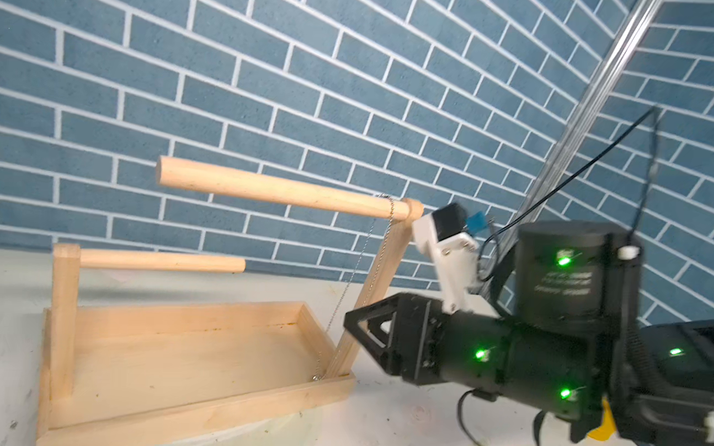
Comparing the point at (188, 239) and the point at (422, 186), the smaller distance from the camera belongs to the point at (188, 239).
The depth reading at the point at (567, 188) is 821 millimetres.
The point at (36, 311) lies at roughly 397 millimetres from the camera.
